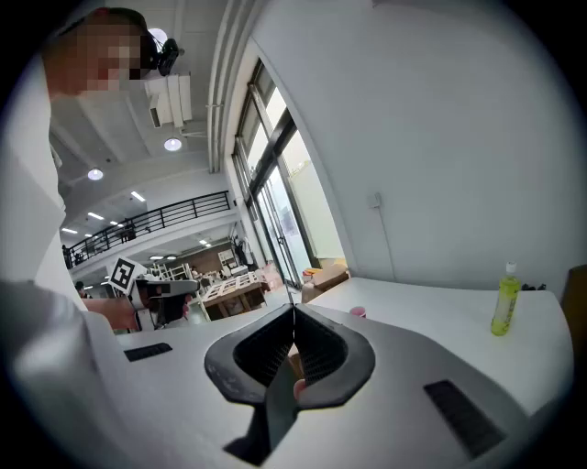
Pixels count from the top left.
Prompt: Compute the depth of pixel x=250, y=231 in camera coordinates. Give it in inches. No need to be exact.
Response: It's 167in away.

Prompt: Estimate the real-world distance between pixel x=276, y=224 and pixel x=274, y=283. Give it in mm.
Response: Roughly 1467mm.

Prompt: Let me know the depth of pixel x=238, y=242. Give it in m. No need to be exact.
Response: Roughly 4.32m from the viewpoint.

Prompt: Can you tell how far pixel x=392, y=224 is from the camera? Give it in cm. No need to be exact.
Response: Approximately 70cm.

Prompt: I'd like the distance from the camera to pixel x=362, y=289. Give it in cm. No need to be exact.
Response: That's 76cm.

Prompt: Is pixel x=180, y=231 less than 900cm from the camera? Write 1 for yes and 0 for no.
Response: 1

